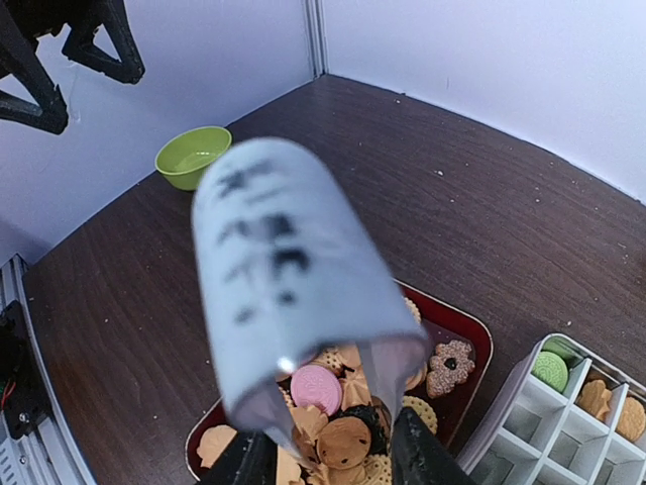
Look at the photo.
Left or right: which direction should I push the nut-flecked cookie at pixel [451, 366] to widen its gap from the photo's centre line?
Right

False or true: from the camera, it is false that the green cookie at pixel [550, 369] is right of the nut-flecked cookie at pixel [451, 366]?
False

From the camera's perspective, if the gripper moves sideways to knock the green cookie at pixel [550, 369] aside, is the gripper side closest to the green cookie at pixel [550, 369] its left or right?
Right

